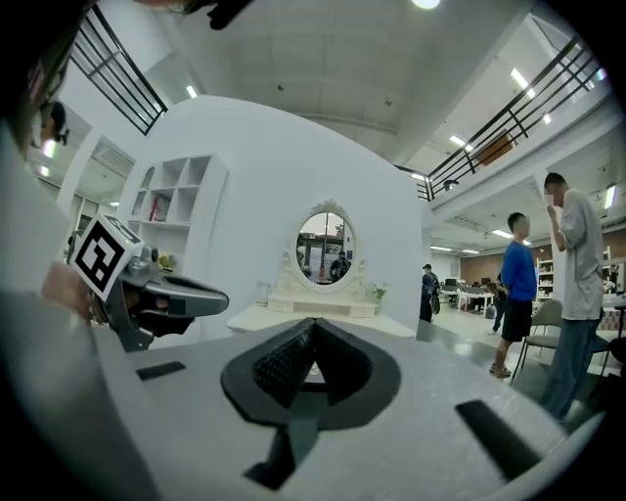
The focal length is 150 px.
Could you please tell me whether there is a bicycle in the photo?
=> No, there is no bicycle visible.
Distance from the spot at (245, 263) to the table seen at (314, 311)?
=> 62.8 cm
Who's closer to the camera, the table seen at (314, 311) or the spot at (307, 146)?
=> the table seen at (314, 311)
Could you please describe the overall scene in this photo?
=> This is a wide fisheye view of a bright, high-ceilinged indoor space with white walls and railings on an upper level. A pale dressing table stands against the wall ahead, with white shelves to its left. Several people are standing on the right, near chairs and a work area, and dark gripper jaws fill the foreground.
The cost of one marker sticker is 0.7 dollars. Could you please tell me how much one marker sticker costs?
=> 0.7 dollars
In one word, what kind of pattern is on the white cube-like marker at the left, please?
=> Black-and-white
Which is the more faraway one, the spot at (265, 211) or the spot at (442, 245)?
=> the spot at (442, 245)
